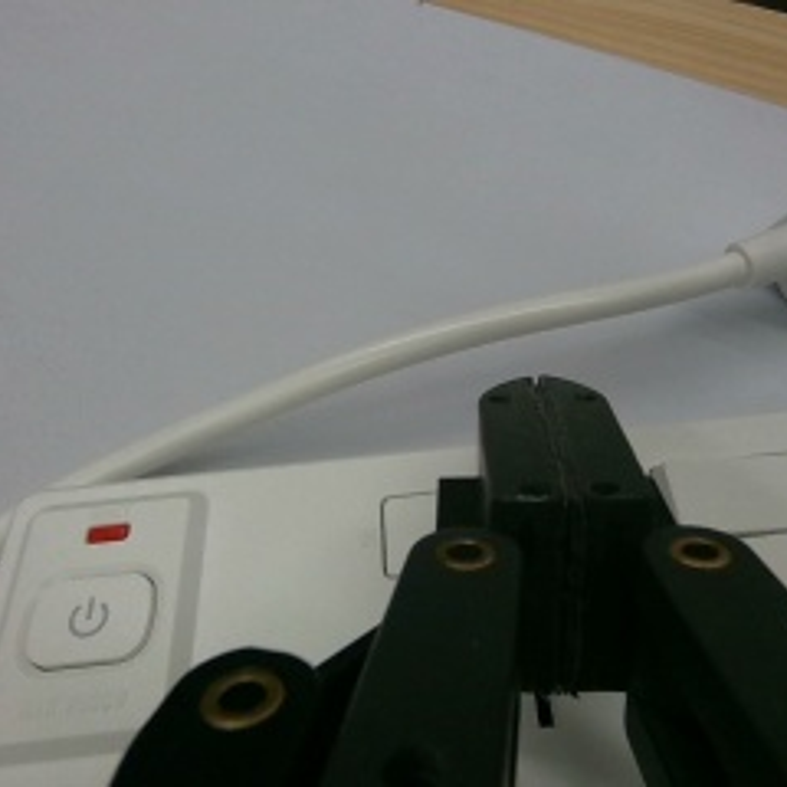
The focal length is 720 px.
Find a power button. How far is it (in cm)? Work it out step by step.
Position in the image: (90, 614)
Edges: (28, 627), (152, 616)
Apparent span = √((152 − 28)² + (627 − 616)²) = 124 px
Actual span ≈ 1.8 cm
Depth = focal length × actual span / apparent span = 720 × 1.8 / 124 = 10.5 cm
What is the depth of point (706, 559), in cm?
7.2
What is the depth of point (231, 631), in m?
0.11
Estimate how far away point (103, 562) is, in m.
0.11
